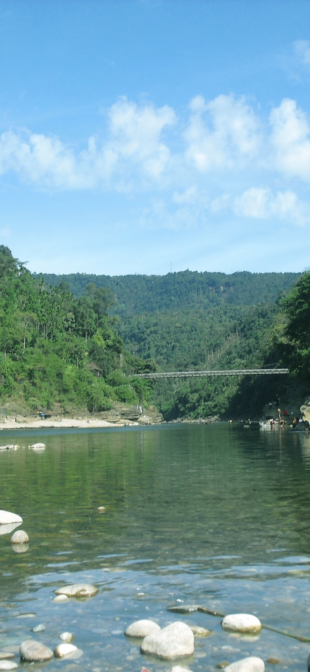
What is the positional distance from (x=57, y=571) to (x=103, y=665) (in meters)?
2.54

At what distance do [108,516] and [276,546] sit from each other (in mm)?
3392

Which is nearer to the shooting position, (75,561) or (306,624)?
(306,624)

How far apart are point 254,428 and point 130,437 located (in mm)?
16928

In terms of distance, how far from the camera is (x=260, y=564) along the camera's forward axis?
683 cm

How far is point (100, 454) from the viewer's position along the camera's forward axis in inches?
1037

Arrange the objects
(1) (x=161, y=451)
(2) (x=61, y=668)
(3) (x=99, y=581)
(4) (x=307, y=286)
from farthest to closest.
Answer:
(4) (x=307, y=286) → (1) (x=161, y=451) → (3) (x=99, y=581) → (2) (x=61, y=668)

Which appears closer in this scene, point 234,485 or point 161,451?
point 234,485

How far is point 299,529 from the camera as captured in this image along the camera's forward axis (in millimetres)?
8477

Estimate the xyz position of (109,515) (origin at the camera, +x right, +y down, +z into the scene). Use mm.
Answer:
(-766, 3038, 10070)

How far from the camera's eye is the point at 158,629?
477 cm

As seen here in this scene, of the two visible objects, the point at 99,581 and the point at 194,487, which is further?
the point at 194,487

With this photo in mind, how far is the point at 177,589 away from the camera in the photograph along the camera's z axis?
6031mm

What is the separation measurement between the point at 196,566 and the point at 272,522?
258 cm

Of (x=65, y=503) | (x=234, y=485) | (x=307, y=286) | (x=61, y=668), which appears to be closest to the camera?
(x=61, y=668)

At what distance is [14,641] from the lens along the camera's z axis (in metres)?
4.79

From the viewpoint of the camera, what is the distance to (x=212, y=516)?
31.8 ft

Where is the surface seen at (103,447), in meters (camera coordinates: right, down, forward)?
(-2.89, 6.25, 33.47)

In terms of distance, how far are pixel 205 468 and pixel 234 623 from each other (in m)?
13.2

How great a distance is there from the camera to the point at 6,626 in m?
5.10

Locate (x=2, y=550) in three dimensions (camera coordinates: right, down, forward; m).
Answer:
(-2.02, 2.83, 7.86)

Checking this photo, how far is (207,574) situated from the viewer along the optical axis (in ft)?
21.2

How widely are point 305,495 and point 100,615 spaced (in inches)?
284
